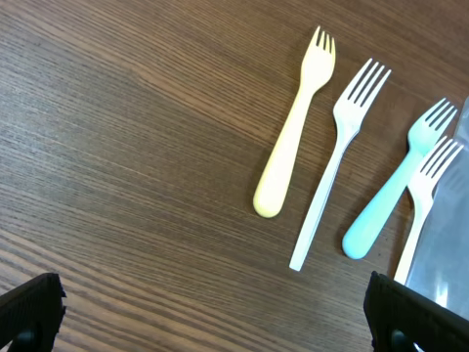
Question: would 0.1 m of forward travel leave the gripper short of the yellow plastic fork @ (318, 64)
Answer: Yes

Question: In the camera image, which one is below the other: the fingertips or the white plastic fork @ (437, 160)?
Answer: The fingertips appear below the white plastic fork @ (437, 160) in the camera image.

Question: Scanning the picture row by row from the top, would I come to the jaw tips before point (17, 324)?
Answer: Yes.

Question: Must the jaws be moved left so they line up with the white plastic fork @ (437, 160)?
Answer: No

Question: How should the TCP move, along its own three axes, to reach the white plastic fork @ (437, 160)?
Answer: The gripper should go 0.190 m right, 0.034 m down and 0.177 m forward.

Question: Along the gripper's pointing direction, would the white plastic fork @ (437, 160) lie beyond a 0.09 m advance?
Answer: Yes

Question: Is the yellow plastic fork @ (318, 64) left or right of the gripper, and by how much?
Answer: It's 0.080 m right.

